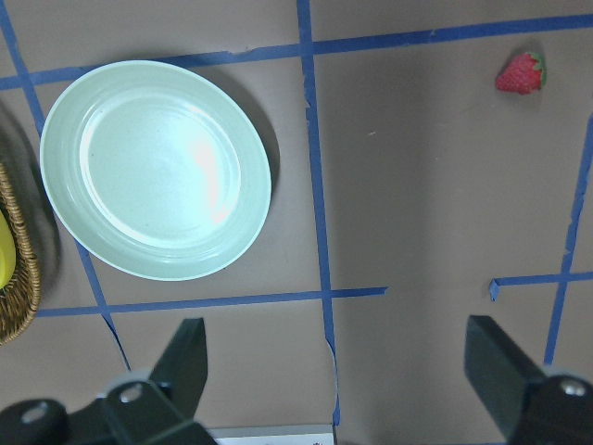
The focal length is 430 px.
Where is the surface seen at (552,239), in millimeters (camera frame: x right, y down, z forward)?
(237, 18, 411)

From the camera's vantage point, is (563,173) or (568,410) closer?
(568,410)

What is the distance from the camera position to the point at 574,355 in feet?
1.54

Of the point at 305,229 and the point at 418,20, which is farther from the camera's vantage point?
the point at 305,229

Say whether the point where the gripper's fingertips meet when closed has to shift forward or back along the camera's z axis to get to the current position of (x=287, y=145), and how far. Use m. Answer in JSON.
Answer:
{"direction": "forward", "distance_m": 0.219}

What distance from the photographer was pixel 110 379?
501mm

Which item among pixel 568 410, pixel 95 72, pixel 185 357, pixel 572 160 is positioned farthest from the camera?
pixel 572 160

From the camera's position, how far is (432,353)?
473 millimetres

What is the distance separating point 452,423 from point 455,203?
288mm

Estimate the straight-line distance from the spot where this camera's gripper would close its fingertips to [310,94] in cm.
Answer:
24.7

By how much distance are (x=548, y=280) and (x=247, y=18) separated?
373 millimetres

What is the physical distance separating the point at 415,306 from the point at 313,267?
0.12 m

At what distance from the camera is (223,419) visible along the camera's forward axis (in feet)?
1.72

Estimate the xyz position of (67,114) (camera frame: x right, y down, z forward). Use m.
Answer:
(-0.194, -0.087, 0.354)

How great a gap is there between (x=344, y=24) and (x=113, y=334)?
39.0cm

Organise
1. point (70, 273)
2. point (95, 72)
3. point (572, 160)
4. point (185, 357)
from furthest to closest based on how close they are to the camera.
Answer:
point (70, 273) → point (572, 160) → point (95, 72) → point (185, 357)

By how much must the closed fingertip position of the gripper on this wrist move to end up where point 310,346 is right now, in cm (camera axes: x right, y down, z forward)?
(-0.4, 9.8, 31.3)

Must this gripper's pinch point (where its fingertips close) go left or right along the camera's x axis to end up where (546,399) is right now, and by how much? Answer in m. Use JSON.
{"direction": "right", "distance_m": 0.043}

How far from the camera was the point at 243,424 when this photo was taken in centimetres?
52.8

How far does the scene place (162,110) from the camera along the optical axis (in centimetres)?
36.1

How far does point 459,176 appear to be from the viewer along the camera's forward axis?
0.39 metres

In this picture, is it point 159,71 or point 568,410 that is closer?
point 568,410

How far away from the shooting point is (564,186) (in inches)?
15.32

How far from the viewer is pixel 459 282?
0.43 m

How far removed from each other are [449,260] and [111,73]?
34.2 cm

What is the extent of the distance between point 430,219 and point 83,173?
317mm

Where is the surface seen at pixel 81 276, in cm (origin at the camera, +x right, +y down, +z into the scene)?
(-22.8, 5.7, 44.2)
